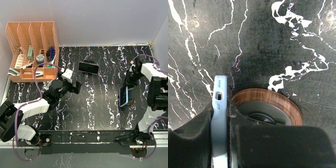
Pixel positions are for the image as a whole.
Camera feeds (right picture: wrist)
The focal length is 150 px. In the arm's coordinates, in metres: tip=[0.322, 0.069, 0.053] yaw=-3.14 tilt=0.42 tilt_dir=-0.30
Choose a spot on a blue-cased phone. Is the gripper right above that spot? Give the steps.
Blue-cased phone: pixel (219, 89)
Spot straight below the gripper: (236, 78)
Gap right in the picture ≈ -0.001 m
Gap up in the picture ≈ 0.021 m (as if seen from straight overhead; perspective puts the point's pixel below the landing spot)
Picture right, in the arm's axes = (cos(yaw), sin(yaw)) = (cos(-3.14), sin(-3.14)) = (-1.000, -0.002)
Picture up, in the arm's axes = (-sin(yaw), cos(yaw)) = (0.002, -1.000)
Move = gap right × picture right + gap up × picture up = -0.001 × (-1.000, -0.002) + 0.021 × (0.002, -1.000) = (0.001, -0.021) m
New position = tip + move = (0.322, 0.069) + (0.001, -0.021) = (0.323, 0.048) m
Distance to move = √(0.001² + (-0.021)²) = 0.021 m
Lined up (within 0.02 m)? 0.021 ≥ 0.02, so no
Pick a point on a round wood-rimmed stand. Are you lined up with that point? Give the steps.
Round wood-rimmed stand: pixel (271, 100)
Spot straight below the gripper: (236, 78)
Gap right in the picture ≈ 0.045 m
Gap up in the picture ≈ -0.012 m
Picture right, in the arm's axes = (cos(yaw), sin(yaw)) = (cos(-3.14), sin(-3.14)) = (-1.000, -0.002)
Picture up, in the arm's axes = (-sin(yaw), cos(yaw)) = (0.002, -1.000)
Move = gap right × picture right + gap up × picture up = 0.045 × (-1.000, -0.002) + (-0.012) × (0.002, -1.000) = (-0.045, 0.012) m
New position = tip + move = (0.322, 0.069) + (-0.045, 0.012) = (0.277, 0.081) m
Distance to move = √((-0.045)² + 0.012²) = 0.047 m
Lined up (within 0.02 m)? 0.047 ≥ 0.02, so no
